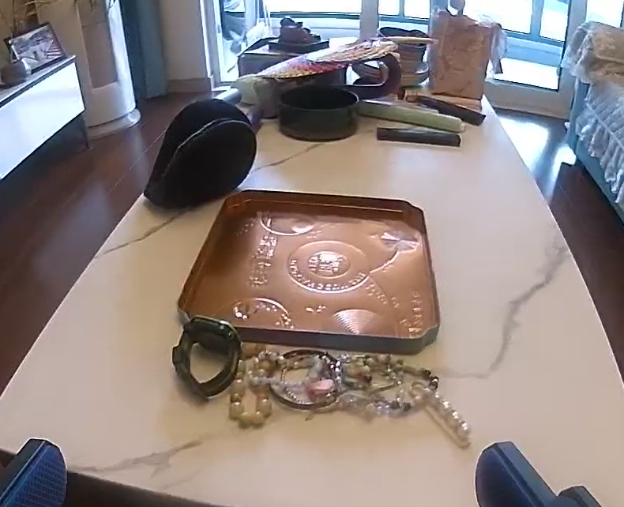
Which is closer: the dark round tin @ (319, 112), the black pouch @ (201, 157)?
The black pouch
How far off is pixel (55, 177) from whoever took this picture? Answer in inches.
66.3 inches
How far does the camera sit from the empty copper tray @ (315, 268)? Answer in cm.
54.2 centimeters
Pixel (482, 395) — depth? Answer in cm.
40.1 centimeters
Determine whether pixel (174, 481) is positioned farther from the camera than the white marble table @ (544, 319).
No
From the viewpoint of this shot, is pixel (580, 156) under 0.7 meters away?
No
